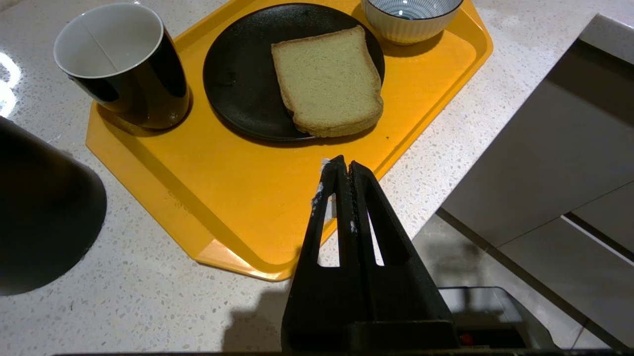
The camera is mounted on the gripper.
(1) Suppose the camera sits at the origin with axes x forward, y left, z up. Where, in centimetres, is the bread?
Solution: 34.7, -1.3, 10.6
